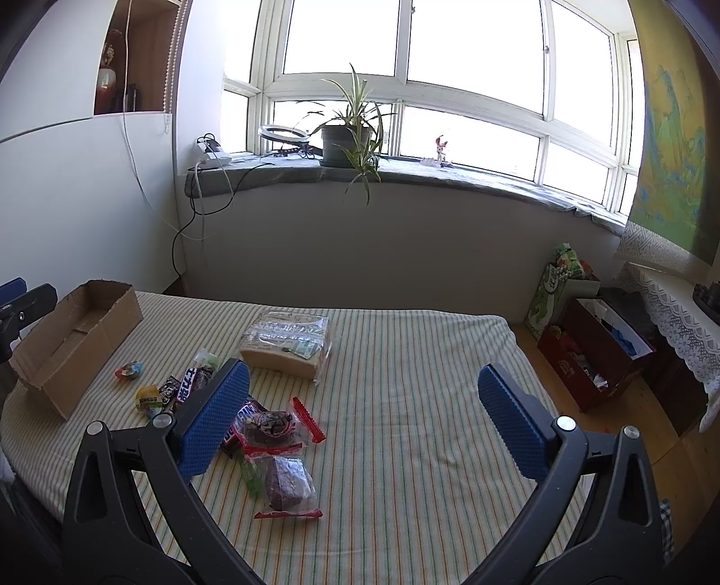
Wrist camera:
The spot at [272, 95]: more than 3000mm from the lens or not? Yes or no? no
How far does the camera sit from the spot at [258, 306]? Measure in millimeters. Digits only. 442
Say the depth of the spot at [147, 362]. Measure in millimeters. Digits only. 292
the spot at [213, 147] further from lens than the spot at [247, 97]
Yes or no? no
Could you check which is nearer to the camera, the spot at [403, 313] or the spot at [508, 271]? spot at [403, 313]
